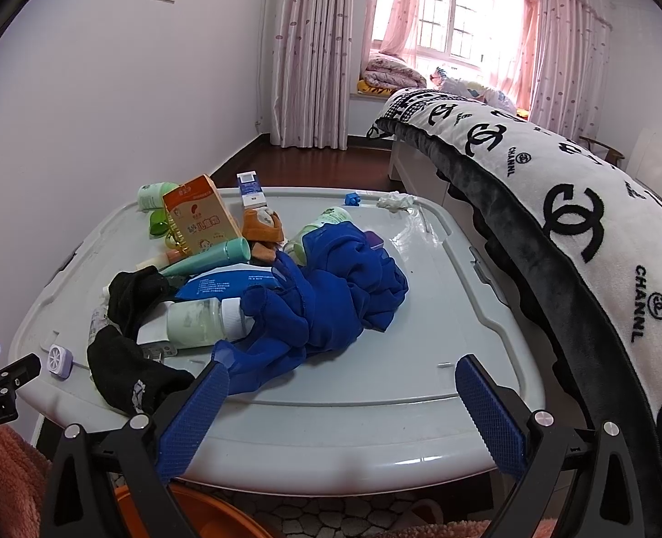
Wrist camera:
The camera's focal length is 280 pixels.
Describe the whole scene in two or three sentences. A white surface in a bedroom holds a pile of items, including bunched-up blue and black cloths, bottles, a tube and cartons. A bed with a black and white patterned cover is on the right, and there is a bright window with pink curtains at the back. Dark gripper jaws with blue pads reach in from the bottom of the view.
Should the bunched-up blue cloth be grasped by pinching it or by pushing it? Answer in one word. Pinching
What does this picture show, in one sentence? A two-jawed gripper is in front of a white plastic surface cluttered with cloths, bottles and small boxes, in a bedroom.
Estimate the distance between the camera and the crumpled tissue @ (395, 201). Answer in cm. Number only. 43.8
